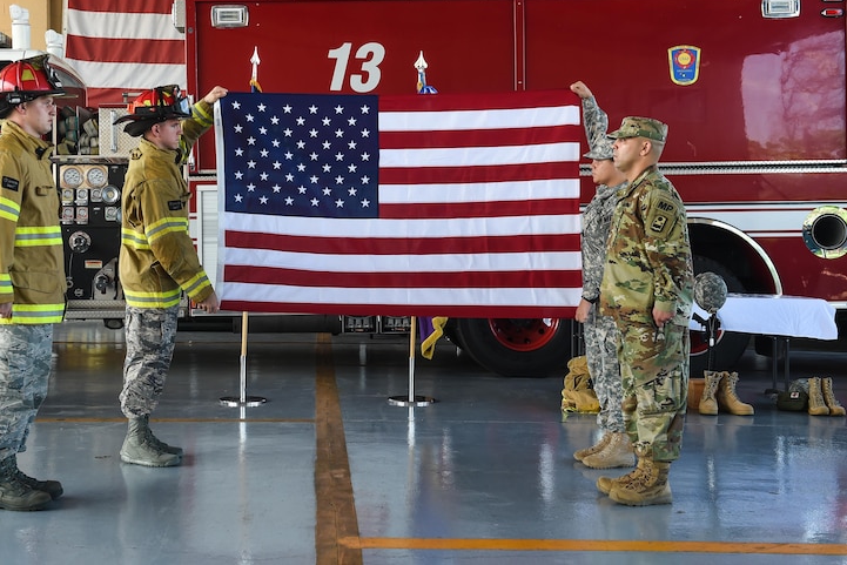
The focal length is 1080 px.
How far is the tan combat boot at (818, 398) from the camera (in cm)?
762.1
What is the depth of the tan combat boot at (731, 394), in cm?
770.7
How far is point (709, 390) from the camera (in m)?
7.65
